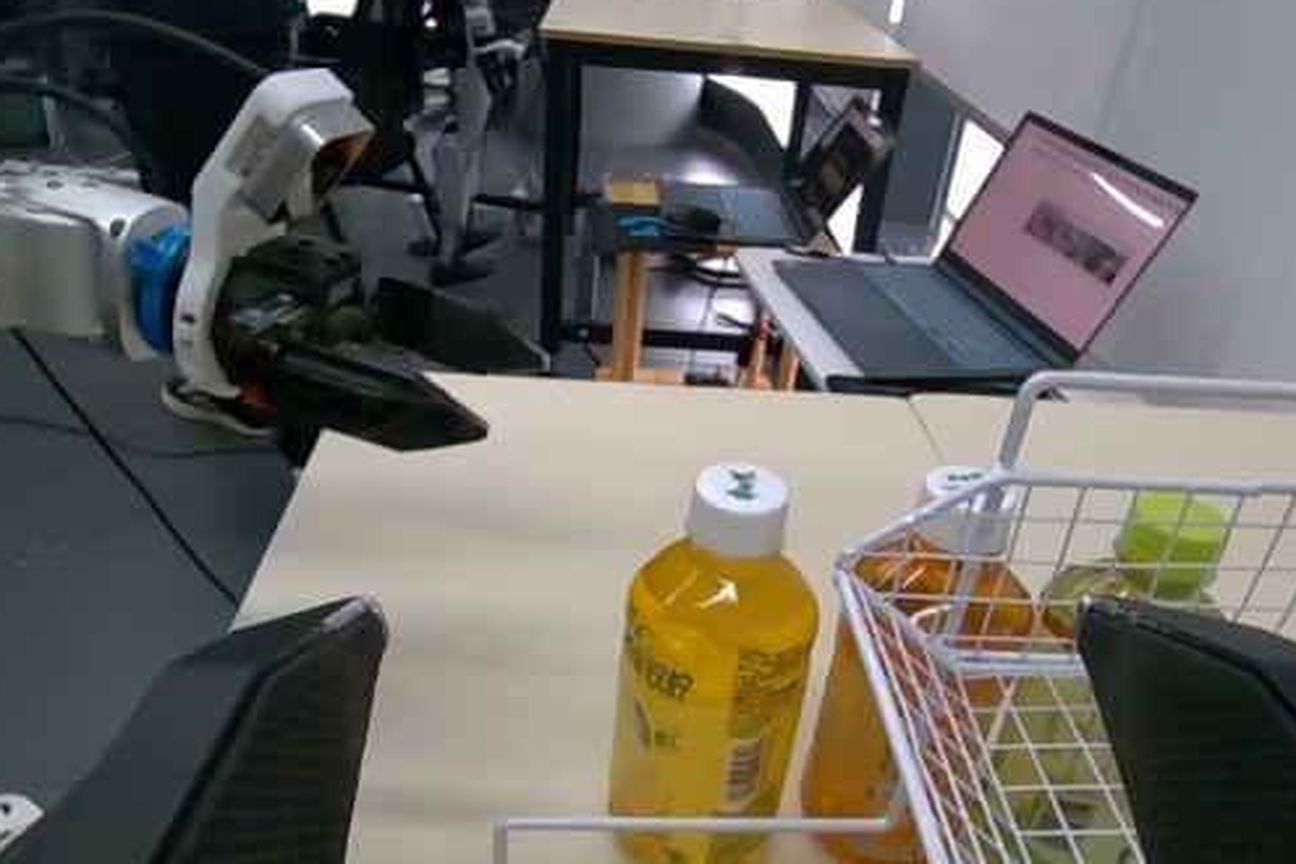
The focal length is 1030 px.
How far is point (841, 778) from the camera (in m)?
0.368
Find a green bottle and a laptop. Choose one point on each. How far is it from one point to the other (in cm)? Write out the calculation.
Green bottle: pixel (1174, 543), depth ~ 30.5 cm
Laptop: pixel (1064, 226), depth ~ 109.5 cm
Offset across the image ~ 43.8 cm
Depth offset = 109.5 - 30.5 = 79.0 cm
Distance = sqrt(offset across the image**2 + depth offset**2) = sqrt(43.8**2 + 79.0**2) = 90.3 cm
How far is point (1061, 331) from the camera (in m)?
1.061
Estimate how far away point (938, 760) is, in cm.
20.7
